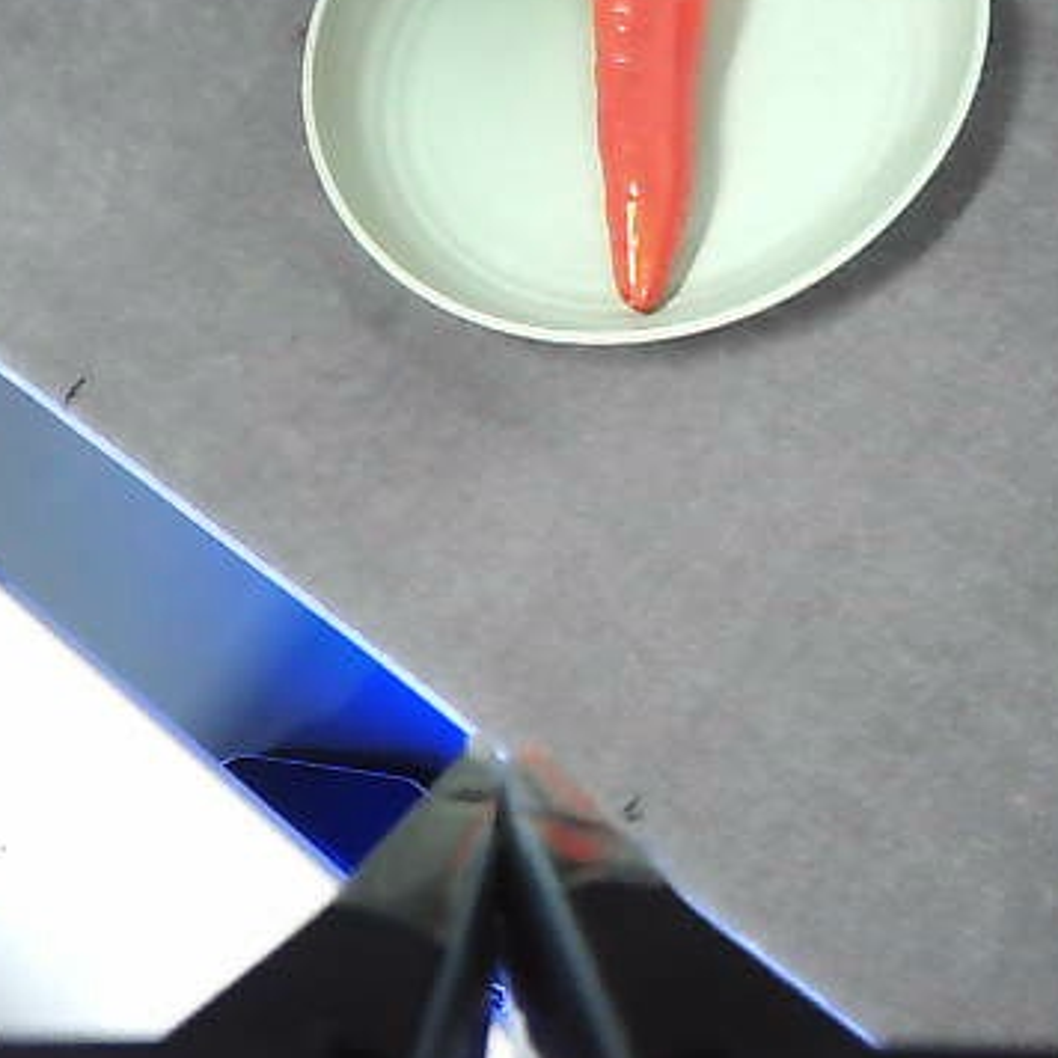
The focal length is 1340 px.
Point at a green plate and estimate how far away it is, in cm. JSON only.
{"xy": [839, 34], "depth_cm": 39.8}
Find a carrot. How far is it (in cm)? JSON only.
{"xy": [652, 46], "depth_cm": 37.7}
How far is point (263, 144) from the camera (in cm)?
43.4
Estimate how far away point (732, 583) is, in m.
0.359
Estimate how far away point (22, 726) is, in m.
0.395
